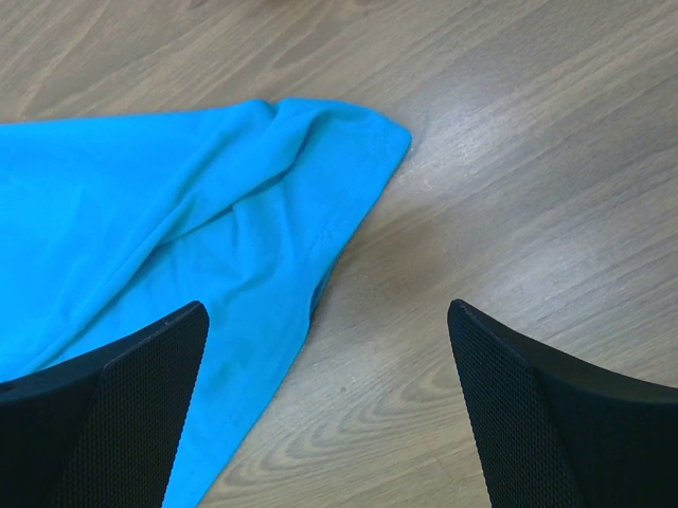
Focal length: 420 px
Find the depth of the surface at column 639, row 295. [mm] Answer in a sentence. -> Along the camera's viewing axis, the surface at column 639, row 295 is 226 mm out.
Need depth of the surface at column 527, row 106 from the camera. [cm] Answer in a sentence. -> In this image, the depth of the surface at column 527, row 106 is roughly 22.3 cm.
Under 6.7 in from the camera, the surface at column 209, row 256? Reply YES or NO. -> NO
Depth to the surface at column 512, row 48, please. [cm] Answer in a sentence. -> Measured from the camera, the surface at column 512, row 48 is 22.1 cm away.
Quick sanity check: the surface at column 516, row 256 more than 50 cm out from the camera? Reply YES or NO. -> NO
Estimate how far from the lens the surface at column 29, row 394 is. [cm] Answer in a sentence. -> The estimated depth of the surface at column 29, row 394 from the camera is 7.1 cm.
